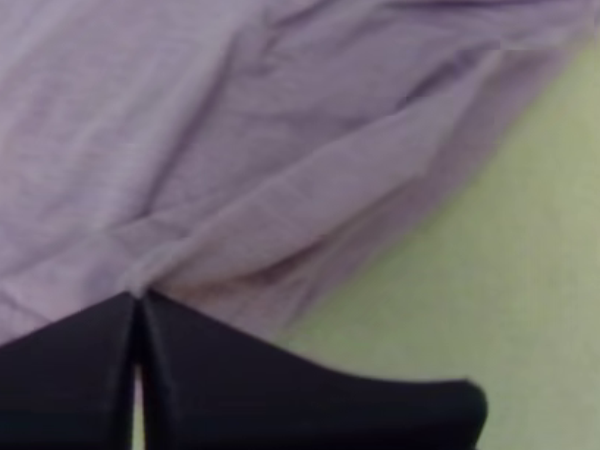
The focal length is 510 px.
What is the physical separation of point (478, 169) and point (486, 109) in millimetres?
32

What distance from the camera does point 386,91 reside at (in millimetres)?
237

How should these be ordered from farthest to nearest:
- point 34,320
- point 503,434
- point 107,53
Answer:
1. point 503,434
2. point 107,53
3. point 34,320

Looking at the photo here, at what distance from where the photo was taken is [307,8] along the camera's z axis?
23.6 centimetres

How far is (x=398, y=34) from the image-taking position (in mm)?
245

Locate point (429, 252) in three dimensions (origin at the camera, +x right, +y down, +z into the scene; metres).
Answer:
(0.062, 0.014, 0.234)

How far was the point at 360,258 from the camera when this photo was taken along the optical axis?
223mm

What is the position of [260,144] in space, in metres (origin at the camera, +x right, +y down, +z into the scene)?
(-0.017, -0.035, 0.221)

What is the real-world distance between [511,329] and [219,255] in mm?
155

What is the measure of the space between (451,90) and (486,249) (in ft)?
0.258

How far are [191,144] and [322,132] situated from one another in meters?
0.059

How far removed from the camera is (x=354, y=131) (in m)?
0.227

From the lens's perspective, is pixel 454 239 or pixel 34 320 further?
pixel 454 239

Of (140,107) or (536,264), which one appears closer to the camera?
(140,107)

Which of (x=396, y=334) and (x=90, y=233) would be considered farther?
(x=396, y=334)

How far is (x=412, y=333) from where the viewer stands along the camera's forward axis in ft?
0.748

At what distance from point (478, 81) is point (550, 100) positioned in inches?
2.34

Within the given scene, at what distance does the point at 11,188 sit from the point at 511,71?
0.263 m

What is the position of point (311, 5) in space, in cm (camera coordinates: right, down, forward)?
(1.1, -10.7, 23.6)

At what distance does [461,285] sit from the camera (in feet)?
0.776

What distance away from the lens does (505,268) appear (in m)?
0.244

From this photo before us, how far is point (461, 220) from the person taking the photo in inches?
9.45

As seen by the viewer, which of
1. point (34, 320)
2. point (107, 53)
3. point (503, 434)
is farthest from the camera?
point (503, 434)
